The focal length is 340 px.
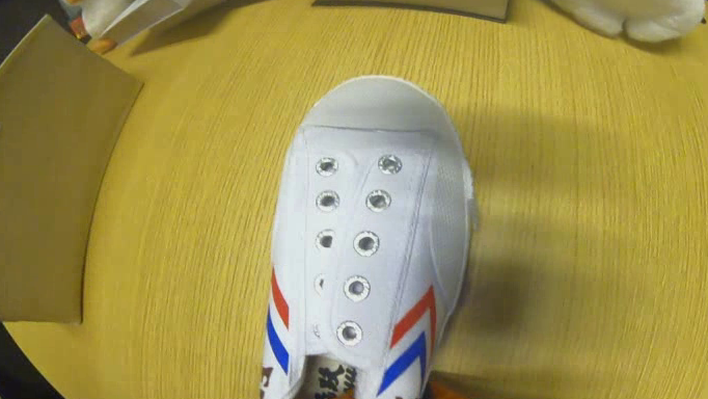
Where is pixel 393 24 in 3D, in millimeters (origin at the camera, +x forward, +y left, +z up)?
(222, -24, 151)

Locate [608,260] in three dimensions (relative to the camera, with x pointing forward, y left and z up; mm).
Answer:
(131, -124, -29)

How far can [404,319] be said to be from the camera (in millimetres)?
102

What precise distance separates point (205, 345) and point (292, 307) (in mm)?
113

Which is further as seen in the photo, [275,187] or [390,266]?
[275,187]

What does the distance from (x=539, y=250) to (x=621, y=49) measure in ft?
0.635

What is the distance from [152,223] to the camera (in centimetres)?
22.4

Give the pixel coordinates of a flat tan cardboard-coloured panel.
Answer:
[24,188]

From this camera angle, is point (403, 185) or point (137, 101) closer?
point (403, 185)

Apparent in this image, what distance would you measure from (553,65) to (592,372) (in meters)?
0.206

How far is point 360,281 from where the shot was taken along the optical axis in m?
0.108

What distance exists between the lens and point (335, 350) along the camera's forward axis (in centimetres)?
10.2

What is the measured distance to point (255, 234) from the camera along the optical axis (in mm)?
191

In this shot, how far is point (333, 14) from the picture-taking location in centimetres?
24.6

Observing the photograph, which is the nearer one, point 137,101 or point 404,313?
point 404,313

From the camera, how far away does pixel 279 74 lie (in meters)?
0.233

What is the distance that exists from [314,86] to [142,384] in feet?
0.907

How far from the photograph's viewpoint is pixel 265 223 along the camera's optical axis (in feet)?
0.630

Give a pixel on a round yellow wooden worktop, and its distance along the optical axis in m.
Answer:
[636, 282], 0.122 m

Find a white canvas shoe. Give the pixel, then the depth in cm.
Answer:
[372,250], 11.0 cm
